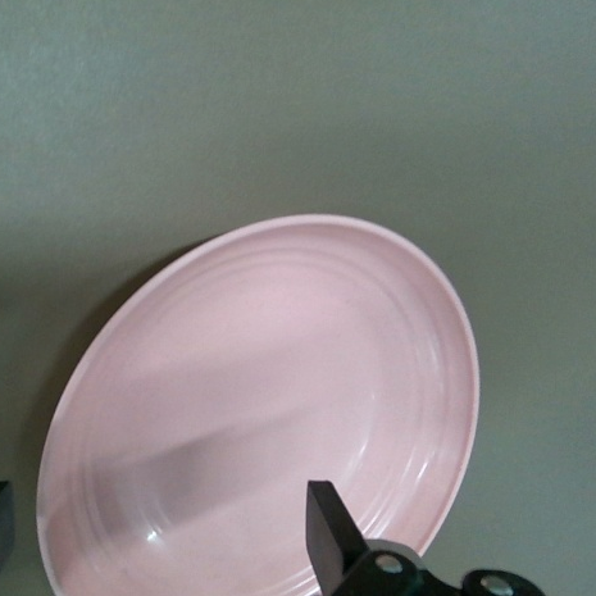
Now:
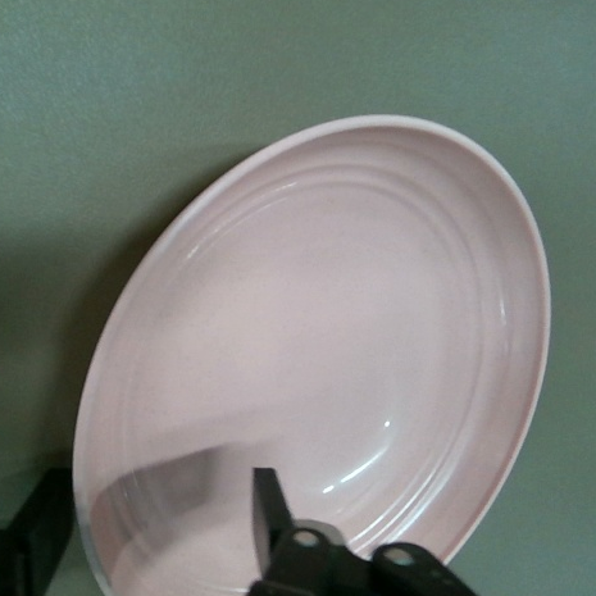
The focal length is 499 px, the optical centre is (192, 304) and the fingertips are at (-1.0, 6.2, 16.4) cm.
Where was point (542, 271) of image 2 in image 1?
[460, 314]
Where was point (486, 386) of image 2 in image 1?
[431, 408]
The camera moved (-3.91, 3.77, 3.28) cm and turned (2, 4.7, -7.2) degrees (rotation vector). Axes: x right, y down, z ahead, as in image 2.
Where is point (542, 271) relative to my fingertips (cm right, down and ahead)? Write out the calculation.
Same point in image 1: (460, 314)
Lens distortion: small
Without the rotation = (460, 314) rotated by (-2, -4.7, 7.2) degrees = (406, 360)
Shift in x = 406 - 542 = -136 px
Pixels from centre = 406 - 192 = 214 px
Depth = (focal length * move right - pixels from centre * move ahead) / shift = (499 * (-3.91) - 214 * 3.28) / (-136) = (-1951.09 - 701.92) / (-136) = -2653.01 / (-136) = 19.5 cm
Right of the camera: about 13.9 cm
Down from the camera: about -1.3 cm
From the fingertips = (right, down, depth) - fingertips = (13.9, -1.3, 19.5) - (-1.0, 6.2, 16.4) = (14.9, -7.5, 3.1) cm
Would the fingertips close on that exact spot? no
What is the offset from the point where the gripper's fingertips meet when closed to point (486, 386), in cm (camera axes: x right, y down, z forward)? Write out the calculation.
Same point in image 1: (431, 408)
Lens distortion: small
Without the rotation = (431, 408) rotated by (-2, -4.7, 7.2) degrees = (369, 448)
Shift in x = 369 - 486 = -117 px
Pixels from centre = 369 - 192 = 177 px
Depth = (focal length * move right - pixels from centre * move ahead) / shift = (499 * (-3.91) - 177 * 3.28) / (-117) = (-1951.09 - 580.56) / (-117) = -2531.65 / (-117) = 21.6 cm
Right of the camera: about 12.9 cm
Down from the camera: about 3.6 cm
From the fingertips = (right, down, depth) - fingertips = (12.9, 3.6, 21.6) - (-1.0, 6.2, 16.4) = (13.9, -2.6, 5.2) cm
Would the fingertips close on that exact spot? no
